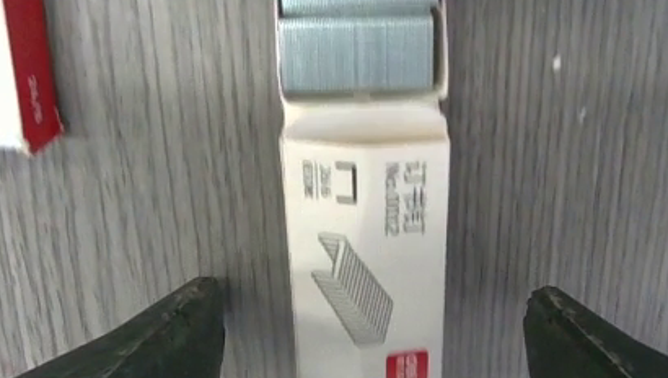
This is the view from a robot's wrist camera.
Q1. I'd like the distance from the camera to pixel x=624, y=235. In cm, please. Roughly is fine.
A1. Approx. 15 cm.

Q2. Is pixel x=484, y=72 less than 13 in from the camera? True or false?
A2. True.

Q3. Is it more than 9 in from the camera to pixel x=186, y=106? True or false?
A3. False.

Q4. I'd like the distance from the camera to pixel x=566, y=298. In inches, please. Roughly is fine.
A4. Approx. 5 in.

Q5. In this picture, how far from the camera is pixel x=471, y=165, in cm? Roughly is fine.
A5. Approx. 14 cm.

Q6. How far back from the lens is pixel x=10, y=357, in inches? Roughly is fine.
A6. Approx. 6 in.

